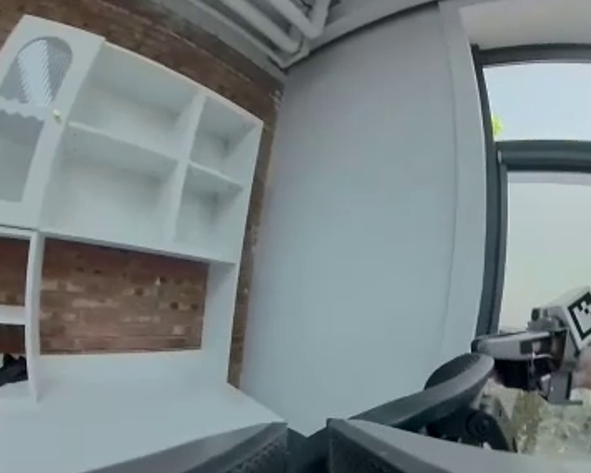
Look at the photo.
Prompt: From the camera, how far is the spot at pixel <345, 407>? Roughly is fine. Tell me briefly.
Response: Estimated at 85 cm.

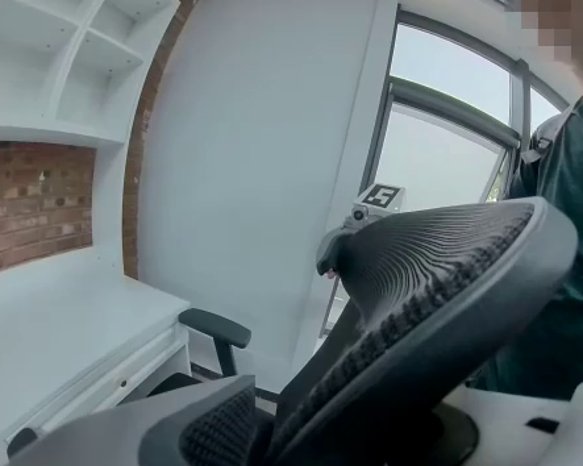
Prompt: From the camera, how far is the spot at pixel <278, 169>? Roughly is fine. Tell me briefly.
Response: Estimated at 81 cm.

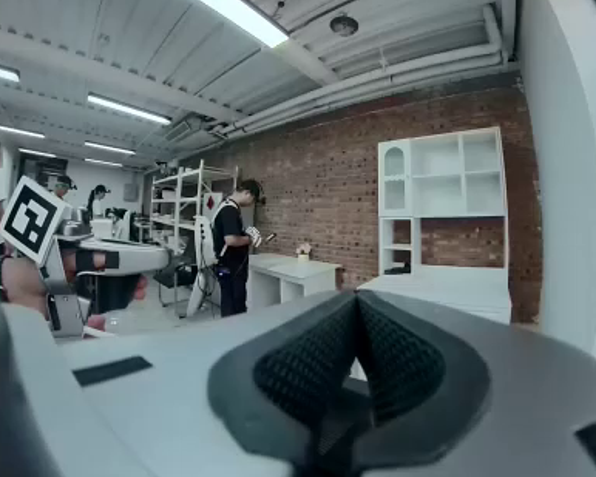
Prompt: From the camera, how far is the spot at pixel <320, 139>? Roughly is fine. Tell me briefly.
Response: Estimated at 262 cm.

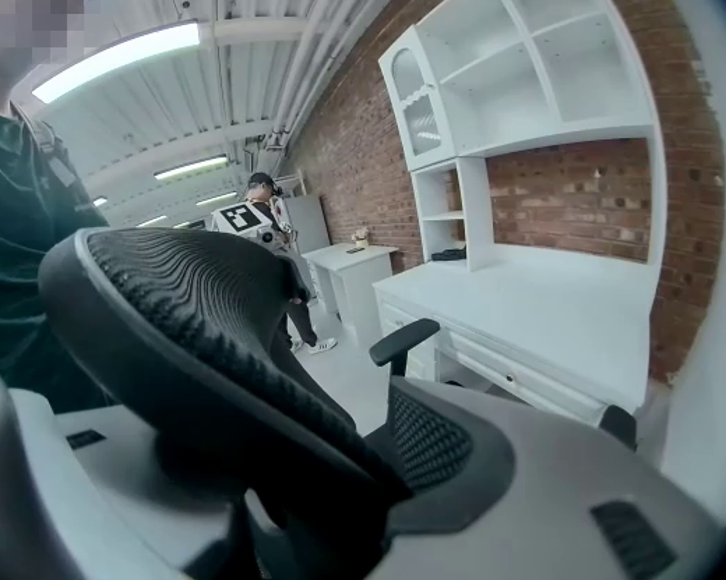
Prompt: From the camera, how far is the spot at pixel <305, 230>? Roughly is fine. Tell me briefly.
Response: Estimated at 278 cm.

